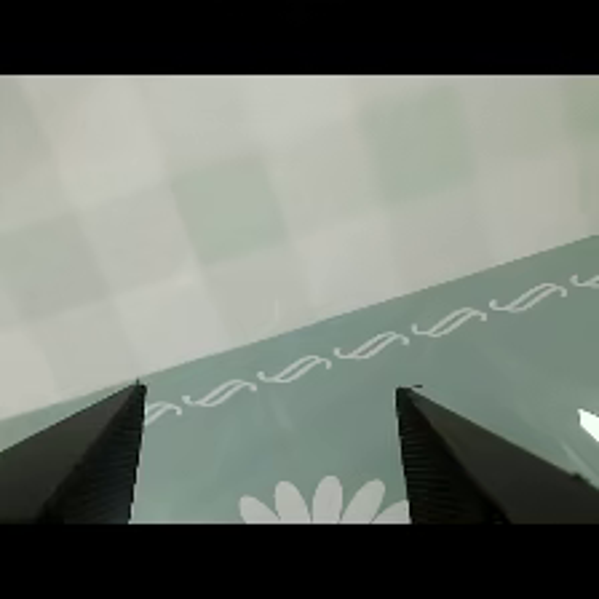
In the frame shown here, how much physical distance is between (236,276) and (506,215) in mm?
111

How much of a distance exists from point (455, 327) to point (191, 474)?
134 millimetres

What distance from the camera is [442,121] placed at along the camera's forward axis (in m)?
0.25

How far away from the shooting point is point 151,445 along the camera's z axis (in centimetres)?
28.5

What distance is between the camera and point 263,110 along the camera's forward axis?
24.3 cm

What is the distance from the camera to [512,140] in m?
0.25

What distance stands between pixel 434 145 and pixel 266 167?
0.215 ft

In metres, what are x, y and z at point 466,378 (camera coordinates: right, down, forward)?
(0.081, 0.030, 0.278)

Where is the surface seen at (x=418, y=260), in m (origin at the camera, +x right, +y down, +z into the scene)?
(0.057, -0.020, 0.262)

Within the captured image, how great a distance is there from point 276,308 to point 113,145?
0.09 meters

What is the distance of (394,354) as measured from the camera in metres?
0.27

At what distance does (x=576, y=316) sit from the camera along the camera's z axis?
10.65 inches

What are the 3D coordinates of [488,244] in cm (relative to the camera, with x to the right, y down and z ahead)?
(8.5, -2.7, 26.1)

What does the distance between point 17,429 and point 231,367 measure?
0.324ft

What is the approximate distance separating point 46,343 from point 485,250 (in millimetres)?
185

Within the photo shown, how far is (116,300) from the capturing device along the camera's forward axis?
0.26m

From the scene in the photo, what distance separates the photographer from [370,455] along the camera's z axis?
11.38 inches

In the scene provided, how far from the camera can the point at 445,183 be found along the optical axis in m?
0.25
